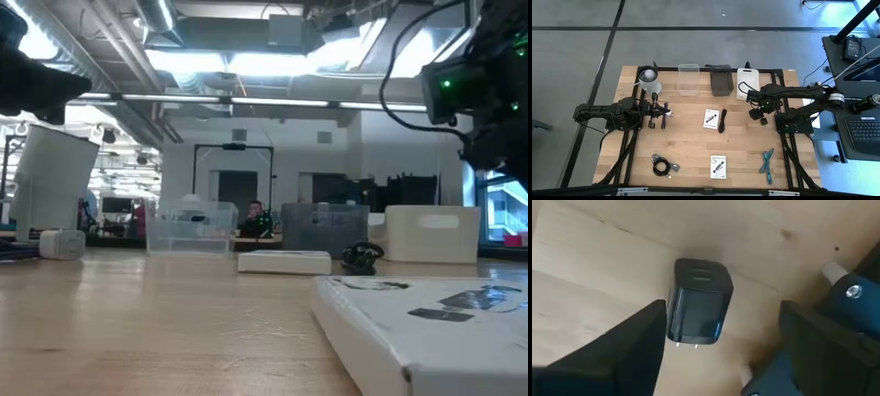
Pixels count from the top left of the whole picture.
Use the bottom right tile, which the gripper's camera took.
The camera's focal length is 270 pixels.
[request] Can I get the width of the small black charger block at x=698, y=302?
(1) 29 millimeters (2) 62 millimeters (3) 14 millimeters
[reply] (1) 29 millimeters
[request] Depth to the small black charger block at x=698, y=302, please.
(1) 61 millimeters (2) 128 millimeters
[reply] (2) 128 millimeters
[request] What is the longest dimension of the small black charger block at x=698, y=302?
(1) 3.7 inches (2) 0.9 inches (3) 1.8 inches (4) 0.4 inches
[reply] (3) 1.8 inches
